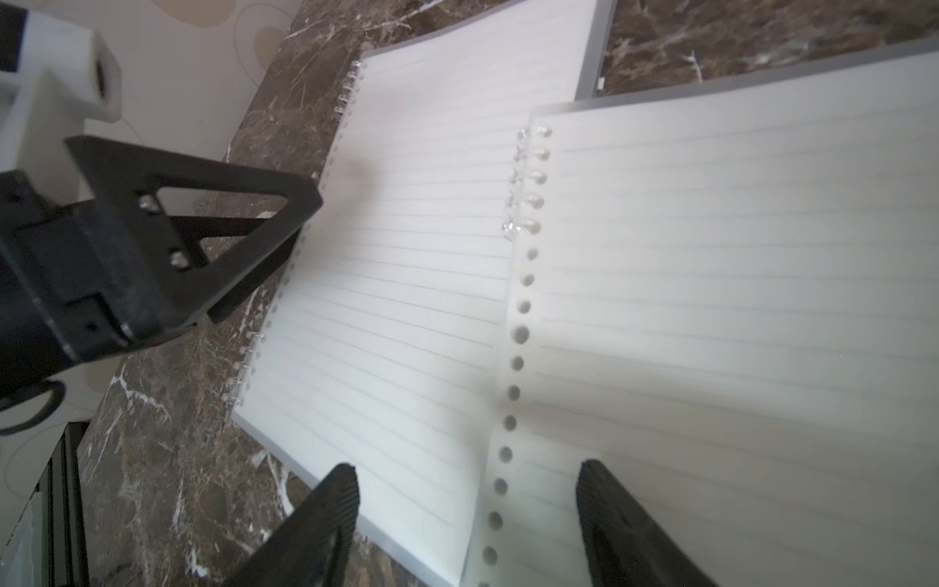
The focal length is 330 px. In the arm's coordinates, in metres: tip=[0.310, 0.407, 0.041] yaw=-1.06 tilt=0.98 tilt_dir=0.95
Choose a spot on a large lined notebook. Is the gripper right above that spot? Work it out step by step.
Large lined notebook: pixel (692, 331)
Going straight down, the gripper lands at: (511, 470)
Gap right in the picture ≈ 0.063 m
Gap up in the picture ≈ 0.039 m
Picture right, in the arm's axes = (cos(yaw), sin(yaw)) = (cos(-1.06), sin(-1.06)) = (0.489, -0.872)
Picture up, in the arm's axes = (-sin(yaw), cos(yaw)) = (0.872, 0.489)
Move = gap right × picture right + gap up × picture up = 0.063 × (0.489, -0.872) + 0.039 × (0.872, 0.489) = (0.065, -0.036) m
Goal = tip + move = (0.310, 0.407) + (0.065, -0.036) = (0.375, 0.371) m
Distance to move = √(0.065² + (-0.036)²) = 0.074 m
Lined up (within 0.02 m)? 0.074 ≥ 0.02, so no
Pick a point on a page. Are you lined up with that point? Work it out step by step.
Page: pixel (722, 331)
Going straight down, the gripper lands at: (511, 470)
Gap right in the picture ≈ 0.071 m
Gap up in the picture ≈ 0.038 m
Picture right, in the arm's axes = (cos(yaw), sin(yaw)) = (cos(-1.06), sin(-1.06)) = (0.489, -0.872)
Picture up, in the arm's axes = (-sin(yaw), cos(yaw)) = (0.872, 0.489)
Move = gap right × picture right + gap up × picture up = 0.071 × (0.489, -0.872) + 0.038 × (0.872, 0.489) = (0.068, -0.043) m
Goal = tip + move = (0.310, 0.407) + (0.068, -0.043) = (0.378, 0.364) m
Distance to move = √(0.068² + (-0.043)²) = 0.080 m
Lined up (within 0.02 m)? 0.080 ≥ 0.02, so no
